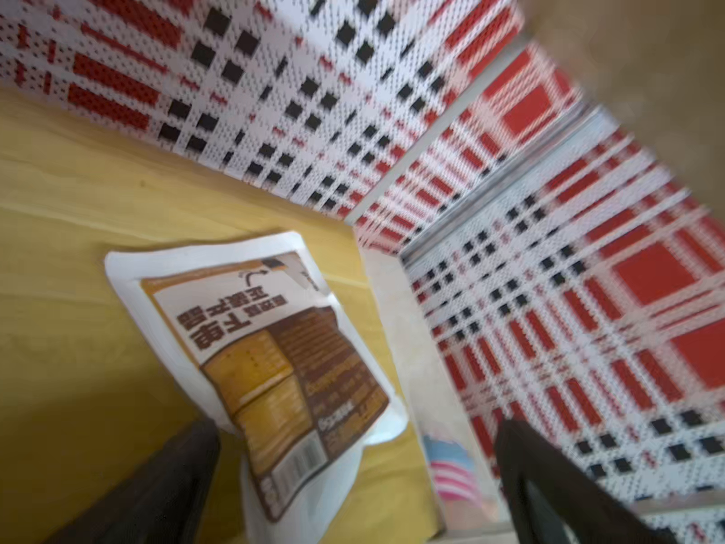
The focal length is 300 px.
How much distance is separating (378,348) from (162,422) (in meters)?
0.13

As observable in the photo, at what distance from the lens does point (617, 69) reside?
0.10 meters

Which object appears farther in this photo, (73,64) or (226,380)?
(73,64)

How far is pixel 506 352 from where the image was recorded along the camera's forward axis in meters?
0.58

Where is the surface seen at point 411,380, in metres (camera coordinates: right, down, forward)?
(0.077, 0.159, 0.483)

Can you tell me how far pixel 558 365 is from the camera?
0.52 meters

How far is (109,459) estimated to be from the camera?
0.287ft

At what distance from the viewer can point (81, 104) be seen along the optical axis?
1.006 feet

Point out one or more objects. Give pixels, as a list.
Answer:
- brown pouch (288, 357)

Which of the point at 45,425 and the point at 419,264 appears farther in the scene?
the point at 419,264

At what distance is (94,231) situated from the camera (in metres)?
0.12

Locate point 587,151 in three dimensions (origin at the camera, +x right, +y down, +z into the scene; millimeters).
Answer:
(386, -194, 532)

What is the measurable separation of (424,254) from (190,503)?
0.66m

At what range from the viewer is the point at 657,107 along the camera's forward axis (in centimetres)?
9.6

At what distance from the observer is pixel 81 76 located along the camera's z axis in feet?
0.95

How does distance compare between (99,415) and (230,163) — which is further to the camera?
(230,163)

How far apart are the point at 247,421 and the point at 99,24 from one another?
0.35 meters

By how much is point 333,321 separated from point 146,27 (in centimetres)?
31.8
